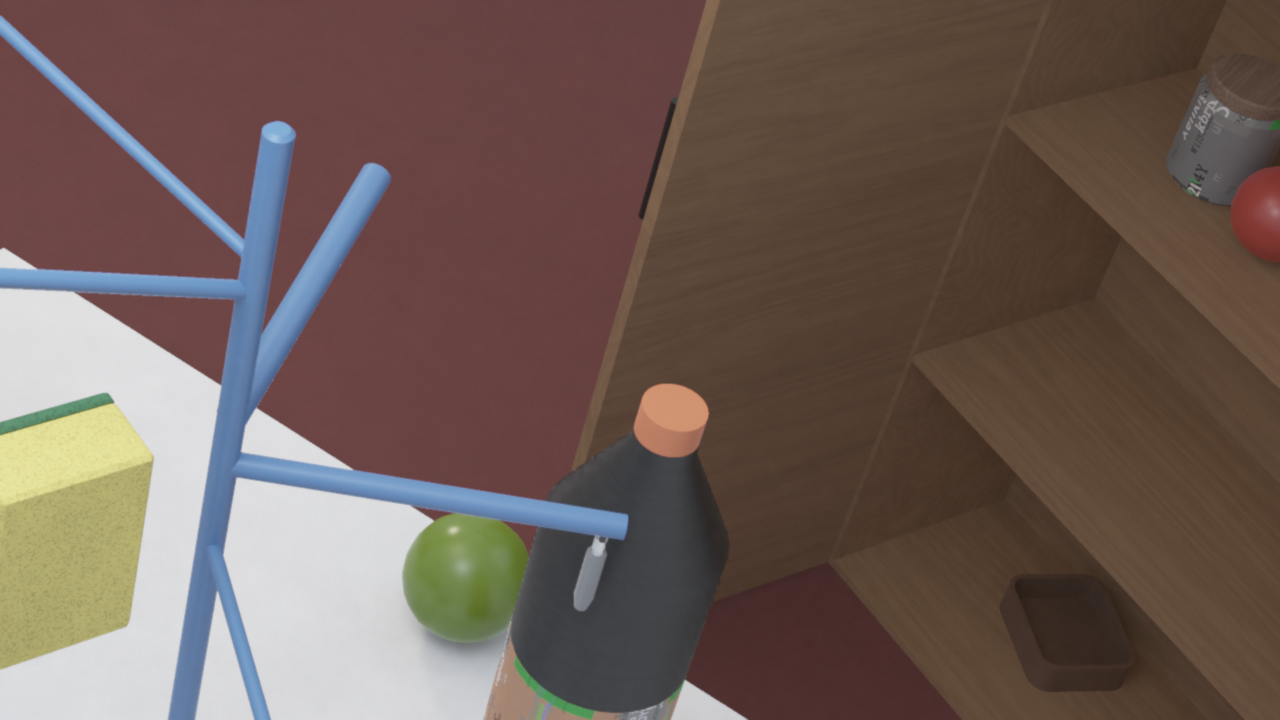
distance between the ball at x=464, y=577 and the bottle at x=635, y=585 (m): 0.24
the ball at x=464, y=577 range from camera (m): 1.41
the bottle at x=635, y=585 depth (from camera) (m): 1.18
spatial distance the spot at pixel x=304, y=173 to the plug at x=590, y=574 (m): 1.81
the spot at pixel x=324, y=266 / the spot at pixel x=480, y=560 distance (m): 0.31
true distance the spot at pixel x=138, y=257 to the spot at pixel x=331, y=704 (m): 1.42
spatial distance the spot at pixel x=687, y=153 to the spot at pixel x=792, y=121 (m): 0.10
